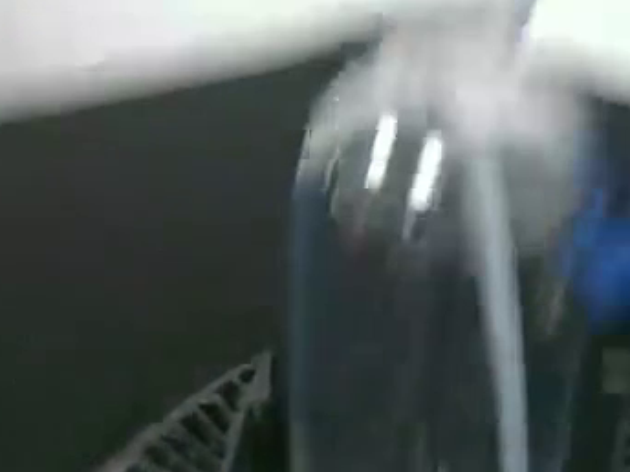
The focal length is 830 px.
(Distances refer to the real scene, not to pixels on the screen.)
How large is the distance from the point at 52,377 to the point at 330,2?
0.431 meters

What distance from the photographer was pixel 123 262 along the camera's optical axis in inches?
9.13

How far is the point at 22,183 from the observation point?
27.0 cm

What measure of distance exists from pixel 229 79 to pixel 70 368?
17.5 centimetres

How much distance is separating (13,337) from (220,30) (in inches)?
20.60

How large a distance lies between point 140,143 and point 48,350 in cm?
11.0

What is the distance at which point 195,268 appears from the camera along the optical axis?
9.05 inches

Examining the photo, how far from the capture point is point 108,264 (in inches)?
9.10

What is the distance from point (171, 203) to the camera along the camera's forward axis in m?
0.260

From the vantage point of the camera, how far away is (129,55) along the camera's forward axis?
829 mm

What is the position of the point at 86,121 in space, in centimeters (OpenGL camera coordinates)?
(-8.3, 4.2, -30.9)

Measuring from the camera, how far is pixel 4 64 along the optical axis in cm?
108.2

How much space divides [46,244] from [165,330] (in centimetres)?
5.5

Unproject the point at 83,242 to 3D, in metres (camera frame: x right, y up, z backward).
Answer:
(-0.066, -0.002, -0.241)

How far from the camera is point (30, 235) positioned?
0.802ft

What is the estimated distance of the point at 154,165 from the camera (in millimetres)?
281

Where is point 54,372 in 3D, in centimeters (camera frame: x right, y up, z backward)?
(-6.0, -3.2, -19.6)
